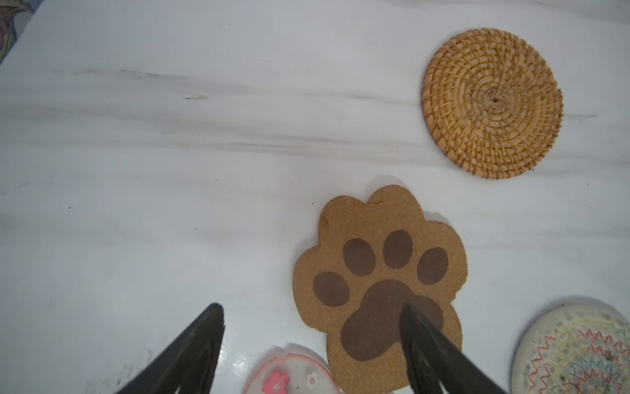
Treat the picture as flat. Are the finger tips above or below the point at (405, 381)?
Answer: above
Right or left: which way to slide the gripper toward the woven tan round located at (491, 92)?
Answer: right
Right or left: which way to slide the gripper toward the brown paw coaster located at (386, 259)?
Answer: right
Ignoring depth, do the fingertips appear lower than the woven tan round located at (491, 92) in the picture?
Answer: yes
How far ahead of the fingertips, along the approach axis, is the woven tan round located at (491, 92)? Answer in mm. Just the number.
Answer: 115
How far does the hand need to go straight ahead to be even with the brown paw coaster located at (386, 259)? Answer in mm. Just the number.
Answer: 52
